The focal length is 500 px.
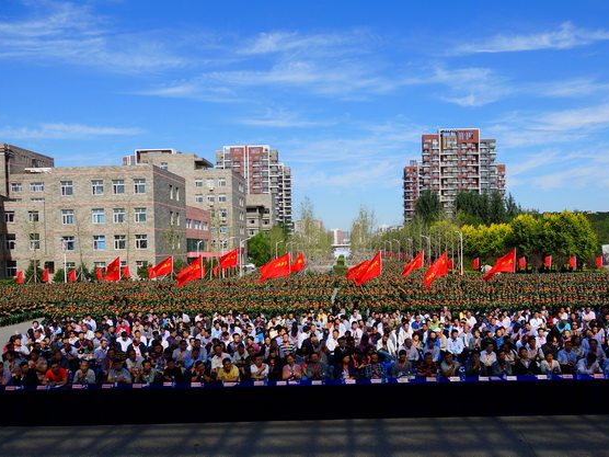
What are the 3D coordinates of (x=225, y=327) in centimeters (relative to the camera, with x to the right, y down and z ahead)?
(-241, 301, 1535)

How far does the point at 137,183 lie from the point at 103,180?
3.18 meters

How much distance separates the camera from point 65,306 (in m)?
25.4

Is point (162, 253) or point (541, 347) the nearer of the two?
point (541, 347)

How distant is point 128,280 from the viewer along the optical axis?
38.8 metres

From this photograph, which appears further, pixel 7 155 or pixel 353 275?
pixel 7 155

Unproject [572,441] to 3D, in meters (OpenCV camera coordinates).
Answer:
(4.59, 3.65, 8.42)

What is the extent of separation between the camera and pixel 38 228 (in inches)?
1977

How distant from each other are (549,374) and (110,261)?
4364 centimetres

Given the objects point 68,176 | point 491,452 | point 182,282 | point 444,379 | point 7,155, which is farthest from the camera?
point 7,155

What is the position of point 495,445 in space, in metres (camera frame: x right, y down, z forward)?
(3.25, 3.69, 8.40)

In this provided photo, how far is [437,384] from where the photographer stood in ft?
31.4

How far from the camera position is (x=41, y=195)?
57.1m

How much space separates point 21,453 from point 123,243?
40135 millimetres

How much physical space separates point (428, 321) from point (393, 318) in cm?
178

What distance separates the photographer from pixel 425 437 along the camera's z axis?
28.9ft

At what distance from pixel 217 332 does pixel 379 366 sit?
661 cm

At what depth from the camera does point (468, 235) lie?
60.9 meters

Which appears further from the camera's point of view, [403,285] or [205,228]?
[205,228]

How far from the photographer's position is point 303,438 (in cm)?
898

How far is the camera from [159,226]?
1879 inches

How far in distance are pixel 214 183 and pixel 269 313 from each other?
51.8 m

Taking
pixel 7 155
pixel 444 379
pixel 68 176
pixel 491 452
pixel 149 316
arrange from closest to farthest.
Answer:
pixel 491 452 → pixel 444 379 → pixel 149 316 → pixel 68 176 → pixel 7 155
